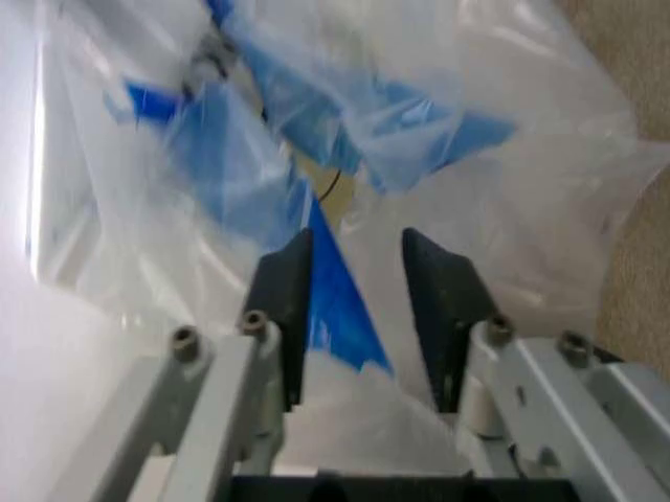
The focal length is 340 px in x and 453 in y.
1. Am I right that pixel (43, 49) is closer to the camera than pixel (99, 317), or not?
[a] Yes
[b] No
[a]
2. Which is further into the scene, pixel (651, 298) or pixel (639, 116)?
[a] pixel (651, 298)
[b] pixel (639, 116)
[b]
3. If I'm looking through this camera, how far away is pixel (84, 277)?
[a] 59.0 cm
[b] 123.1 cm
[c] 256.8 cm
[d] 28.3 cm
[d]
4. Please report the distance between the lens and pixel (35, 374).
[a] 28.8 cm
[b] 45.2 cm
[a]
5. Roughly how far is pixel (639, 116) from pixel (84, 277) in the actual scene?
[a] 82.6 cm
[b] 270.1 cm
[c] 149.3 cm
[d] 488.5 cm
[a]
6. How far into the scene is pixel (69, 166), counting from the camera?
[a] 25.5 cm
[b] 42.2 cm
[a]
7. Can you estimate how far pixel (69, 166) is from pixel (43, 49)?
[a] 1.3 cm
[b] 6.1 cm
[c] 13.1 cm
[d] 2.8 cm
[b]
